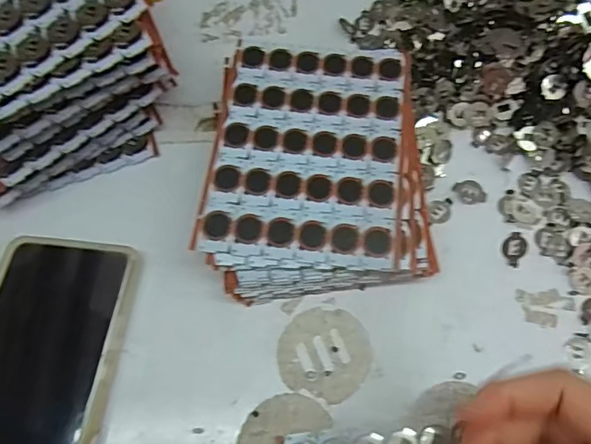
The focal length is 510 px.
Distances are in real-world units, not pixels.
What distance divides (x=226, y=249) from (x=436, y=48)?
0.215 m

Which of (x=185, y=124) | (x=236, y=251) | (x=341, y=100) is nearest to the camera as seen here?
(x=236, y=251)

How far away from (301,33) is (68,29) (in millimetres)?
177

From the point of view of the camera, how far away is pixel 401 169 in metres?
0.302

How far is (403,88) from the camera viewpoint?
1.058ft

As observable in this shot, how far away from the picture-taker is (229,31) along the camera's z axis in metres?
0.403

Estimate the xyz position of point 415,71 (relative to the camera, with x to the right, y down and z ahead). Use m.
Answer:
(0.088, -0.109, 0.358)

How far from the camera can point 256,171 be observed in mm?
307

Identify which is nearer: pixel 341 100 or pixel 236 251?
pixel 236 251

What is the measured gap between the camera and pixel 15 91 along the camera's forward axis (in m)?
0.275

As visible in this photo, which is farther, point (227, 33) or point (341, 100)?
point (227, 33)

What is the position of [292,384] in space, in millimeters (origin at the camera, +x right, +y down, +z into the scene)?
(-1, 93, 298)

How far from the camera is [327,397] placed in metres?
0.294

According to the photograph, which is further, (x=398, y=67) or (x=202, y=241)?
(x=398, y=67)

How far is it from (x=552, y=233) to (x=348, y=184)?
14.0cm

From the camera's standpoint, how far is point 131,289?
0.318 meters

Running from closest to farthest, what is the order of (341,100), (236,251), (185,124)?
(236,251)
(341,100)
(185,124)

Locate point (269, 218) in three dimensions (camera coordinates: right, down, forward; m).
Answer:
(-0.014, -0.002, 0.294)

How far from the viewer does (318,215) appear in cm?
29.3

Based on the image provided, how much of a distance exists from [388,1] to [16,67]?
273mm

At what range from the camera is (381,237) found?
28.5 centimetres

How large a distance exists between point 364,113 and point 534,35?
0.430 ft
